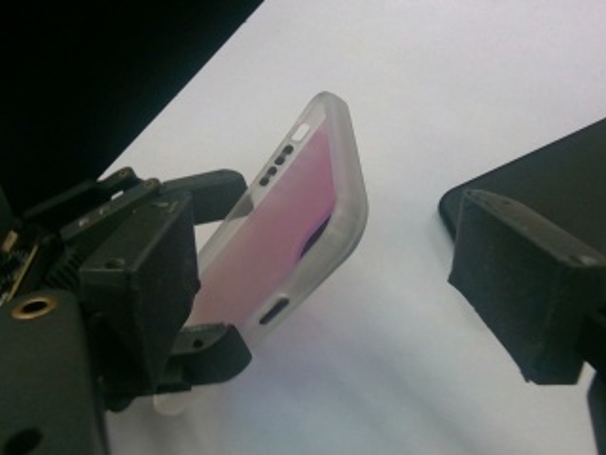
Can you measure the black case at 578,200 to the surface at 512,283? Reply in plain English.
From the black case at 578,200 to the surface at 512,283 it is 14.0 cm.
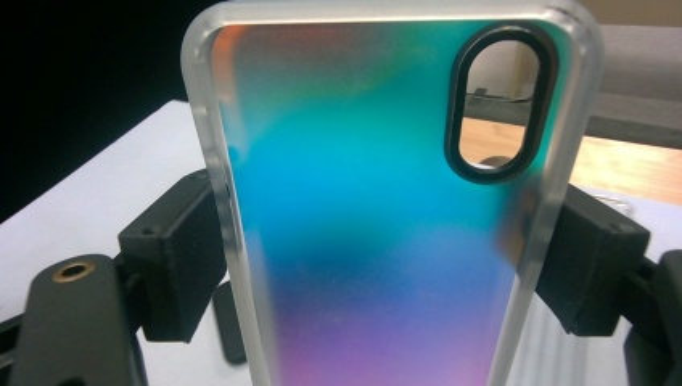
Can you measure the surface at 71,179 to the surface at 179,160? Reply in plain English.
From the surface at 71,179 to the surface at 179,160 it is 18.7 cm.
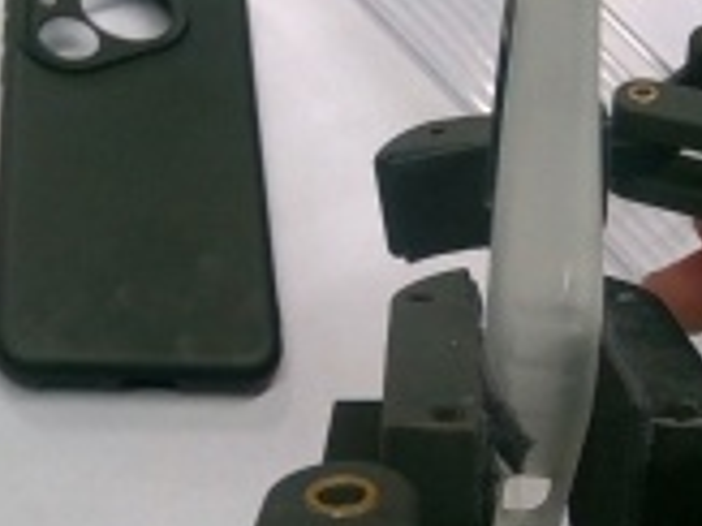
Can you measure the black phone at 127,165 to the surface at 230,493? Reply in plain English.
From the black phone at 127,165 to the surface at 230,493 it is 10.1 cm.
